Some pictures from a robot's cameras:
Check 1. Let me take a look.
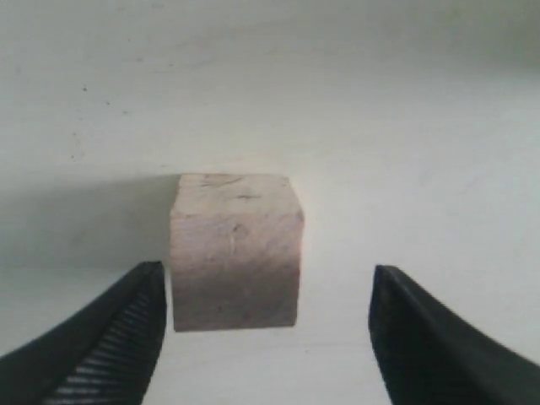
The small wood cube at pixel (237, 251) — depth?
0.119 m

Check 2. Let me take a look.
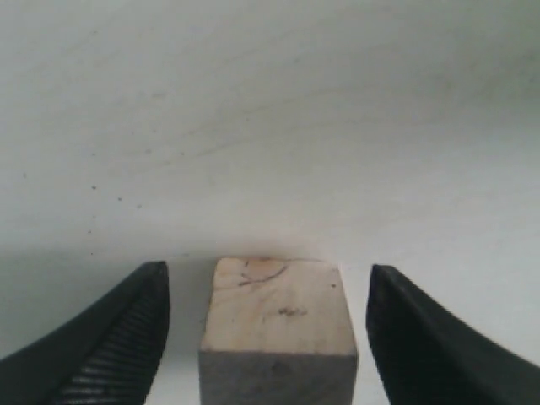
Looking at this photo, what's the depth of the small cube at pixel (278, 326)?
0.106 m

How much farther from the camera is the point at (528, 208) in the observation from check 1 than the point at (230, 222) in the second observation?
0.047 m

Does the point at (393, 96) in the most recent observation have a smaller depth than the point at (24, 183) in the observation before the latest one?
yes

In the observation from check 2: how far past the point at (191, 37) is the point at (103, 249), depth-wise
0.024 m

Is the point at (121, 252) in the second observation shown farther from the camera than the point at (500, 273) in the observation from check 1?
no

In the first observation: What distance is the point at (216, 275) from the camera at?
0.120 m

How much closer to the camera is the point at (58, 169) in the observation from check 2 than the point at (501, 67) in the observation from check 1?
0.034 m

